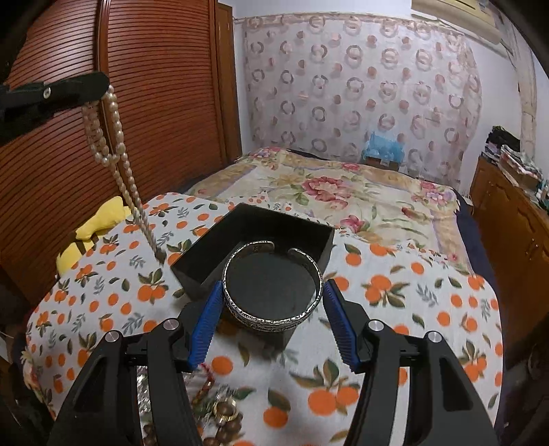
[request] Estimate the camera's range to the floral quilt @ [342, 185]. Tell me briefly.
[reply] 105.3 centimeters or so.
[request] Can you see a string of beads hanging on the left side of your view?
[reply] Yes, a string of pale beads hangs on the left.
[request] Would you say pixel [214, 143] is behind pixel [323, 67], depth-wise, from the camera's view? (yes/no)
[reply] no
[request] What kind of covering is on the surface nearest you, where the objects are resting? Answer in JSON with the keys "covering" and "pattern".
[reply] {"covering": "white cloth", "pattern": "orange flowers or fruit with grey leaves"}
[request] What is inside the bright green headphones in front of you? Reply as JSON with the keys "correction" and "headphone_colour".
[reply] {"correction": "The headphones are not bright green.", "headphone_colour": "black"}
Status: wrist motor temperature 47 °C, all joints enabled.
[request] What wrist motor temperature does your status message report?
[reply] My status message reports a wrist motor temperature of 47 °C.
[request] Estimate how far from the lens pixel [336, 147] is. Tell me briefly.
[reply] Its depth is about 186.6 centimeters.
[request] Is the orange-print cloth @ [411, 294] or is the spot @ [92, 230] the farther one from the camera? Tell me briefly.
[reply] The more distant is the spot @ [92, 230].
